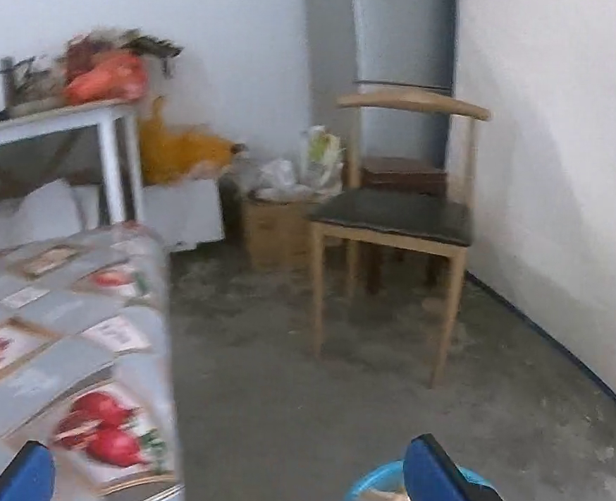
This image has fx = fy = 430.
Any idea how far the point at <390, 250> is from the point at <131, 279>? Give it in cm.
That's roughly 142.0 centimetres.

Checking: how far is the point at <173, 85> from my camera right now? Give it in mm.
Maybe 2089 millimetres.

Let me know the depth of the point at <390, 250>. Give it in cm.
Roughly 183.4 centimetres from the viewpoint.

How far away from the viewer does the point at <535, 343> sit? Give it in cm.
Looks like 128.3 centimetres.

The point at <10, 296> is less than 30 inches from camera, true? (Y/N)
Y

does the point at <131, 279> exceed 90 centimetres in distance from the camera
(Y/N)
N

